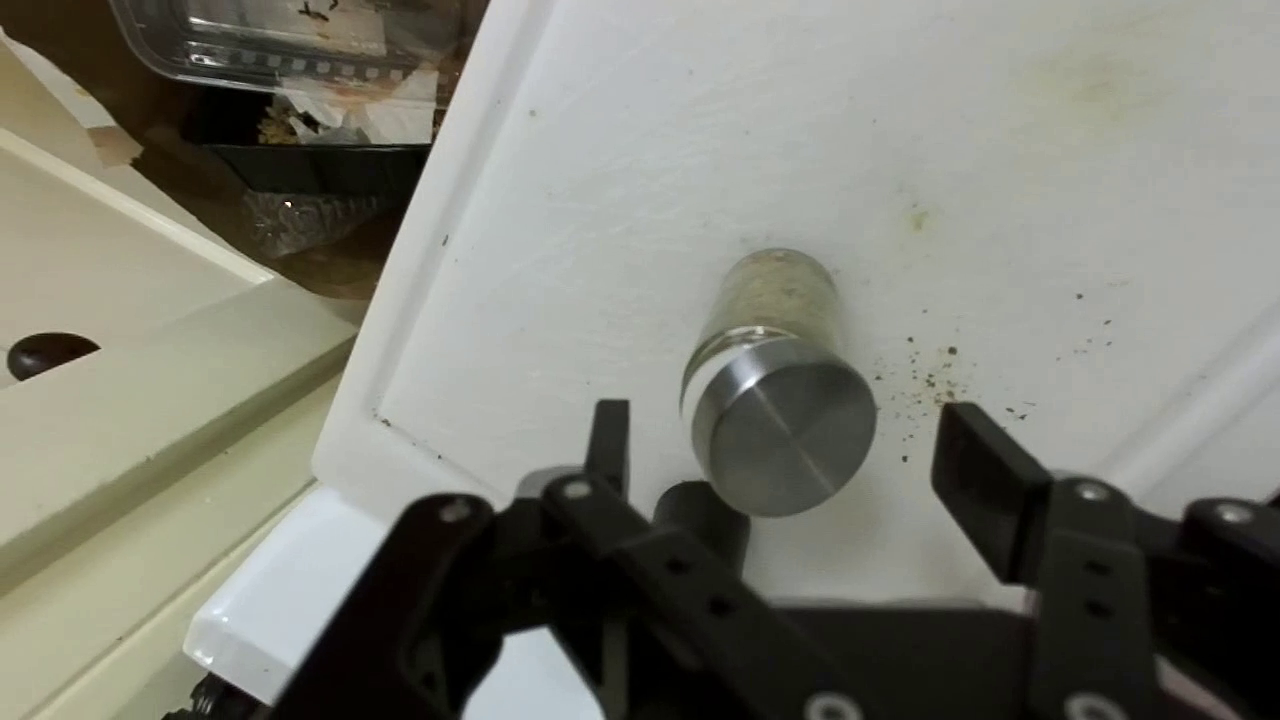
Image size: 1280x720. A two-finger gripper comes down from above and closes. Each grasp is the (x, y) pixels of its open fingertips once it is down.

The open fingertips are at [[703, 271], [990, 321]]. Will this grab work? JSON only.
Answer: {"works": false, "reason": "slips"}

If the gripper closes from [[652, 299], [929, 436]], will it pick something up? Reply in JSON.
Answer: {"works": true}

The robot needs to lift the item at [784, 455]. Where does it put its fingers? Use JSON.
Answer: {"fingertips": [[651, 366], [919, 404]]}

